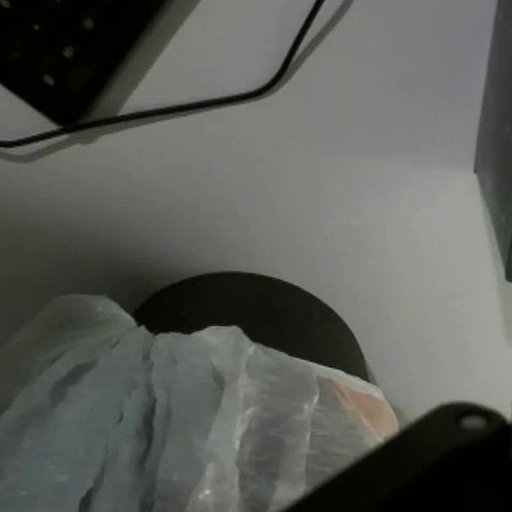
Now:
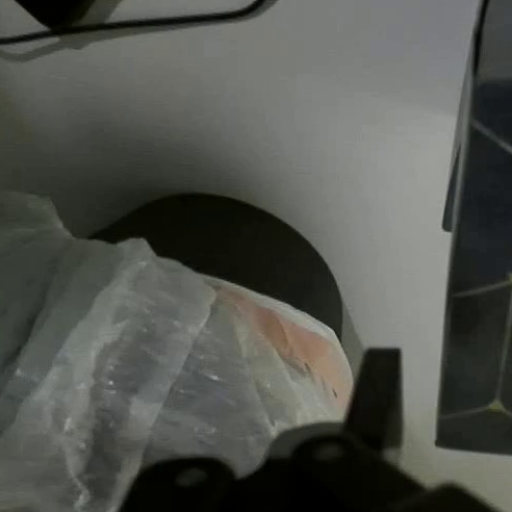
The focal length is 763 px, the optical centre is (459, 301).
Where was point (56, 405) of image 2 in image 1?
[217, 500]
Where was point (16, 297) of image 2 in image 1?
[126, 400]
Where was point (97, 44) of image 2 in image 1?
[108, 137]
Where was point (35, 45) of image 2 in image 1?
[45, 144]
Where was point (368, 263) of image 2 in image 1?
[389, 319]
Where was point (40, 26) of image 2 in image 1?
[51, 125]
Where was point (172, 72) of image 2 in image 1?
[186, 156]
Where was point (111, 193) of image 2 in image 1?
[125, 282]
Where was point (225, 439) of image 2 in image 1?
hidden
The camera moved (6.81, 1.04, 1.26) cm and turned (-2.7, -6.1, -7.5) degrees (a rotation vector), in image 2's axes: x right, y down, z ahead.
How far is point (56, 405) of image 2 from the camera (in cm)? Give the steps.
Match in image 1: (217, 500)
Lens distortion: small
Without the rotation = (217, 500) rotated by (2.7, 6.1, 7.5) degrees = (285, 430)
Disparity in x = 285 - 56 = 229 px
Pixels from centre = 285 - 459 = -174 px
Depth = (focal length * move right - pixels from centre * move ahead) / disparity = (763 * 6.81 - (-174) * 1.26) / 229 = (5196.03 - (-219.24)) / 229 = 5415.27 / 229 = 23.6 cm
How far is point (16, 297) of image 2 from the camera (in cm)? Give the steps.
Match in image 1: (126, 400)
Lens distortion: small
Without the rotation = (126, 400) rotated by (2.7, 6.1, 7.5) degrees = (212, 323)
Disparity in x = 212 - 16 = 196 px
Pixels from centre = 212 - 459 = -247 px
Depth = (focal length * move right - pixels from centre * move ahead) / disparity = (763 * 6.81 - (-247) * 1.26) / 196 = (5196.03 - (-311.22)) / 196 = 5507.25 / 196 = 28.1 cm
